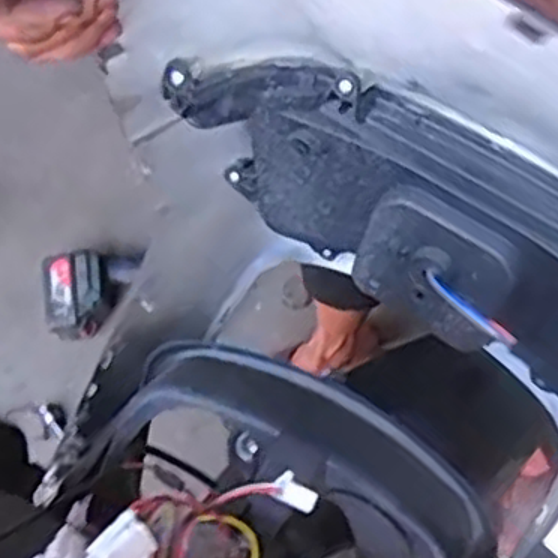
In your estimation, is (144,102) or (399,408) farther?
(399,408)

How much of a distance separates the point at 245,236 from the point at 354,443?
197mm

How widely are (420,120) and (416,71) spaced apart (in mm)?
57

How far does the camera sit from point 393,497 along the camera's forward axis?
624 millimetres

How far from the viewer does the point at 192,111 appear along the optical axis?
21.28 inches

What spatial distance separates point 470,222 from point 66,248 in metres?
0.87

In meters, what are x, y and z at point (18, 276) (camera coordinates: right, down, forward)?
(-0.368, -0.004, 1.278)

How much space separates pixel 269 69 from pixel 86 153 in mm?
865

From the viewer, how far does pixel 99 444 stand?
2.420ft

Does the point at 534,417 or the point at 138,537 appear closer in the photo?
the point at 138,537

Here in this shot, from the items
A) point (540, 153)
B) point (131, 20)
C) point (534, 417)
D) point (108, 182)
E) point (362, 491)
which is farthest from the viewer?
point (108, 182)

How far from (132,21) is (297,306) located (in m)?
0.80

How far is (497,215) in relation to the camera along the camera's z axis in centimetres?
54.4

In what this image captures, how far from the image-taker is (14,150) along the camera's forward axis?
1.37 meters

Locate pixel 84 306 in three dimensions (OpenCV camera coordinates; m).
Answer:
(-0.261, 0.037, 1.210)

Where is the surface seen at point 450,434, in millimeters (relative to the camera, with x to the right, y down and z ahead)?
(155, 140, 790)

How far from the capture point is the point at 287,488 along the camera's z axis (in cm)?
50.8

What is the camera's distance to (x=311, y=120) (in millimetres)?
566

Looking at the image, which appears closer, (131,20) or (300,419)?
(131,20)

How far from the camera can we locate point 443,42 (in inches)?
16.90

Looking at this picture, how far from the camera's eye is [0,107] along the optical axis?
4.583ft

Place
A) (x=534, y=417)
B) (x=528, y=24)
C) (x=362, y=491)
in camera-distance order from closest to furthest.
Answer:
(x=528, y=24)
(x=362, y=491)
(x=534, y=417)

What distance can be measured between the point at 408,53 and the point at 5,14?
8.40 inches
